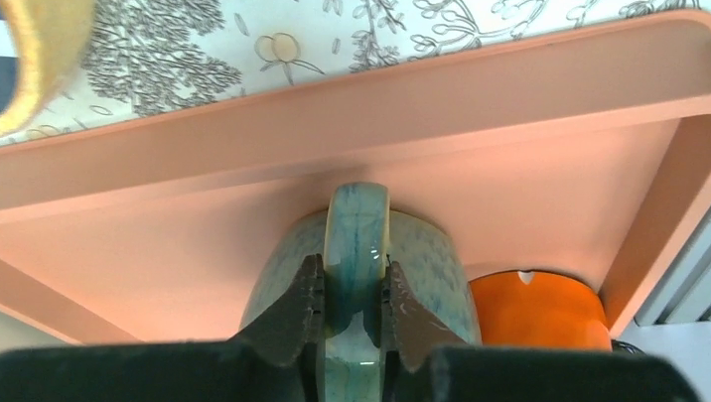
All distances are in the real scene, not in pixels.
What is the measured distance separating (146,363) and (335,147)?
11.1 centimetres

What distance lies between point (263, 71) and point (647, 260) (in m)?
0.184

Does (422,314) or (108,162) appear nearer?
(422,314)

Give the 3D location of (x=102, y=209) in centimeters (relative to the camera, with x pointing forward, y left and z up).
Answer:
(20.2, 11.9, -0.4)

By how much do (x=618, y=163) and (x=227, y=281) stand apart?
20.7 centimetres

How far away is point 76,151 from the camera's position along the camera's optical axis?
0.579 ft

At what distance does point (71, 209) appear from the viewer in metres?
0.164

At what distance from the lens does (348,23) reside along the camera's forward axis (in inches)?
5.66

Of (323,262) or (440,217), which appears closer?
(323,262)

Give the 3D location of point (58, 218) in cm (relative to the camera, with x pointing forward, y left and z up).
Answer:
(20.8, 14.5, -0.9)

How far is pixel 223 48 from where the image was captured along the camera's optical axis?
15.2 centimetres

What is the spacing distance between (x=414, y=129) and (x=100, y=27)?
11.2cm

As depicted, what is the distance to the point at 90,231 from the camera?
215mm

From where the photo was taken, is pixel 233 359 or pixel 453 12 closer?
pixel 233 359

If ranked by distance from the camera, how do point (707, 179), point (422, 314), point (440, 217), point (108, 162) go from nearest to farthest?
point (422, 314)
point (707, 179)
point (108, 162)
point (440, 217)

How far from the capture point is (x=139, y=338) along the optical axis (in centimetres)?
31.4

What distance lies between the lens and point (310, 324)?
8.7 centimetres

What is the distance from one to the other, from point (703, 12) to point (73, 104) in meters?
0.228

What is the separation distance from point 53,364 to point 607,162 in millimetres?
182

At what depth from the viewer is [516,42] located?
5.68 inches

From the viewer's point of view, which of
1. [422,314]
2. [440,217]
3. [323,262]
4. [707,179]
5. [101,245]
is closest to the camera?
[422,314]

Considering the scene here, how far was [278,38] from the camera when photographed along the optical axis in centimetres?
14.9

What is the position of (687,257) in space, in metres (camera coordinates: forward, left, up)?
(0.246, -0.197, -0.034)
